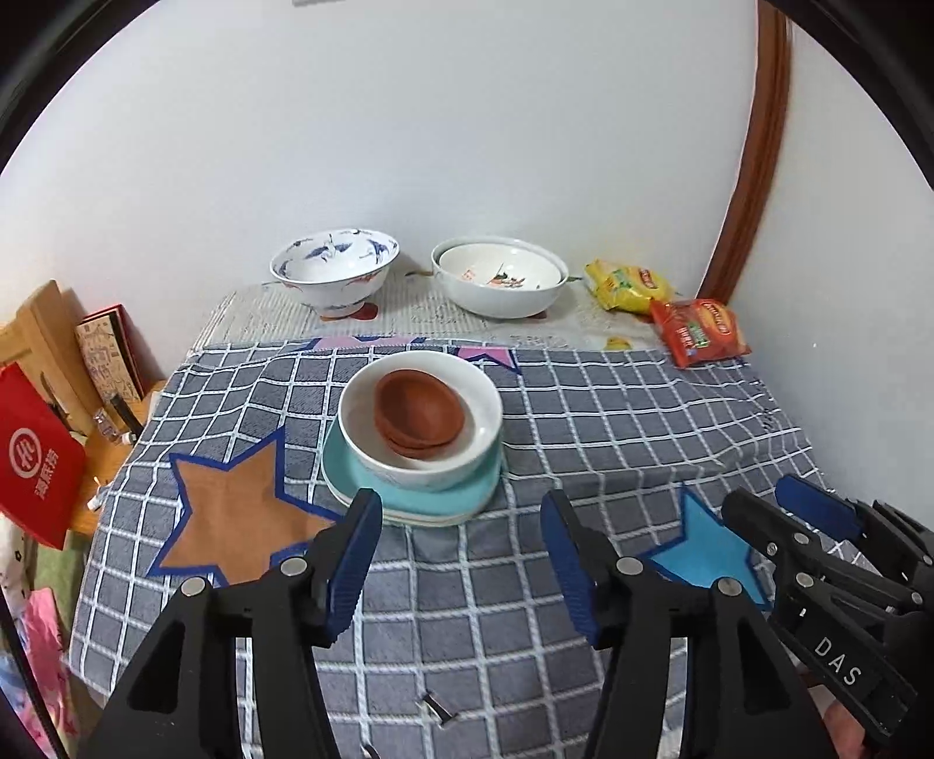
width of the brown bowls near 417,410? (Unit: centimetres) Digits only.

7.2

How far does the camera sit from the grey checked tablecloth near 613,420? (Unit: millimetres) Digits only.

371

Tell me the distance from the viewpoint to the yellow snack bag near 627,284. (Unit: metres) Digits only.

0.513

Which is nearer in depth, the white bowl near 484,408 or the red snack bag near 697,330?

white bowl

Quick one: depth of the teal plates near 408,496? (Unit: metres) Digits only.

0.262

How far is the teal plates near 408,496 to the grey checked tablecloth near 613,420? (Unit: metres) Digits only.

0.240

